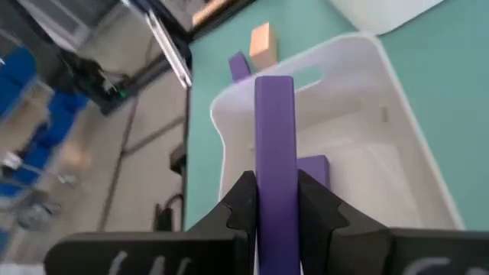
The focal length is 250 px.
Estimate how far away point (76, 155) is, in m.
2.881
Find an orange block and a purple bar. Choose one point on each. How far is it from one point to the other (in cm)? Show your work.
Orange block: pixel (263, 41), depth: about 32.4 cm
Purple bar: pixel (273, 87), depth: about 9.2 cm
Difference across the image: about 11.0 cm
Depth difference = 32.4 - 9.2 = 23.2 cm
Total distance = sqrt(difference across the image^2 + depth difference^2) = sqrt(11.0^2 + 23.2^2) = 25.7 cm
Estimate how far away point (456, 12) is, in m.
0.222
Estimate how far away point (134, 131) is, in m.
2.369
